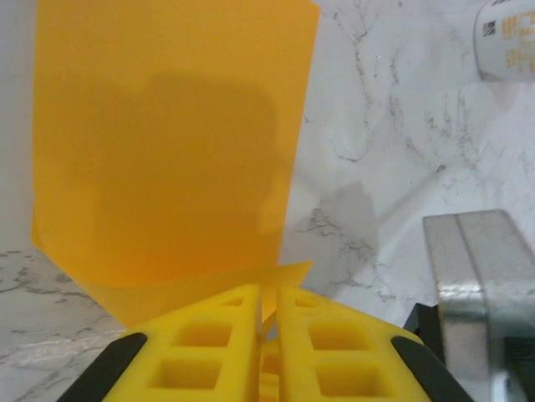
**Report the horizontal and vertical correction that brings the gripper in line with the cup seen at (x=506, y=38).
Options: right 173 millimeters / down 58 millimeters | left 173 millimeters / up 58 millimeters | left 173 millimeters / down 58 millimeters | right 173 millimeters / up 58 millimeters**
right 173 millimeters / up 58 millimeters

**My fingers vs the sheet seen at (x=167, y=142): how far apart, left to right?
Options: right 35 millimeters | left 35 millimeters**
left 35 millimeters

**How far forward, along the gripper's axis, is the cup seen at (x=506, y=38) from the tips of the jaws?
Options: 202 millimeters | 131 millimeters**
202 millimeters

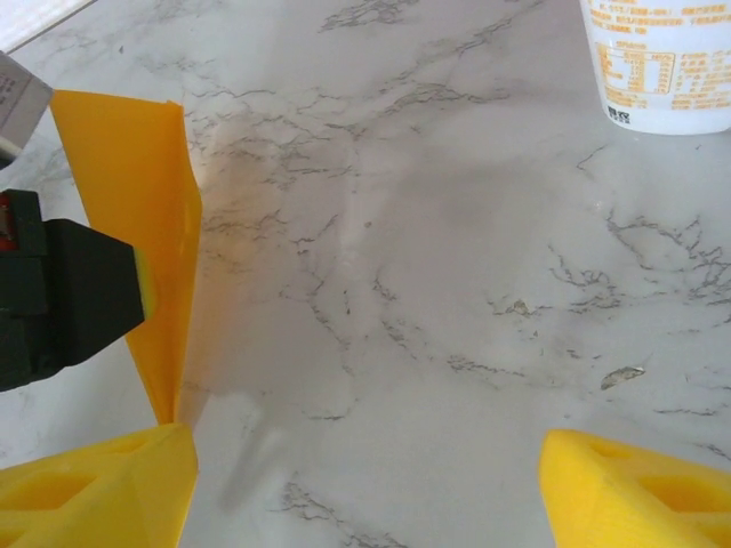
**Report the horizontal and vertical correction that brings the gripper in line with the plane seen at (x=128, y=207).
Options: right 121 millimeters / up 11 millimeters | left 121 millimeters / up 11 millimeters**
left 121 millimeters / up 11 millimeters

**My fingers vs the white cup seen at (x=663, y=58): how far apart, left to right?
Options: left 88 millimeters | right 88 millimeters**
right 88 millimeters

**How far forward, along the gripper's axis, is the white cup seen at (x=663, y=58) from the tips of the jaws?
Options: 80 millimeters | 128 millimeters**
80 millimeters

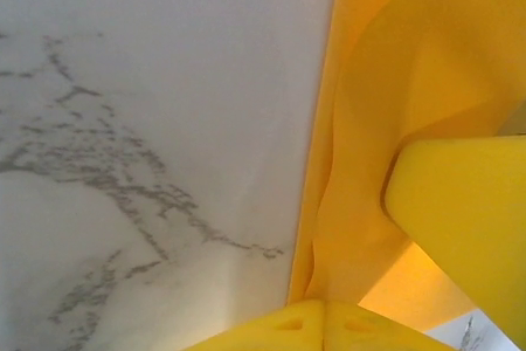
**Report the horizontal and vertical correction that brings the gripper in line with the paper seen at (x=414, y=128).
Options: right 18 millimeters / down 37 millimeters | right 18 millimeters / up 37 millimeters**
right 18 millimeters / up 37 millimeters

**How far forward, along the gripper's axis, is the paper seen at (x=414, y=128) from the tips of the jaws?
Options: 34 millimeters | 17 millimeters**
17 millimeters

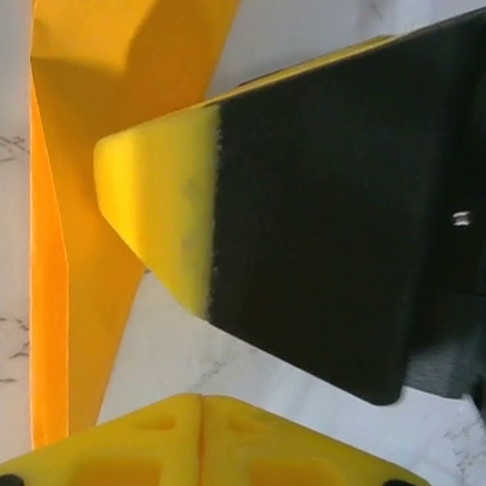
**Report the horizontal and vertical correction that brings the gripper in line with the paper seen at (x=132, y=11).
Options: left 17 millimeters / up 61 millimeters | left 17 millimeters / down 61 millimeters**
left 17 millimeters / up 61 millimeters

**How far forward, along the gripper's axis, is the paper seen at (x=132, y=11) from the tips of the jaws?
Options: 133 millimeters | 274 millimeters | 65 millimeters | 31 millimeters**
65 millimeters

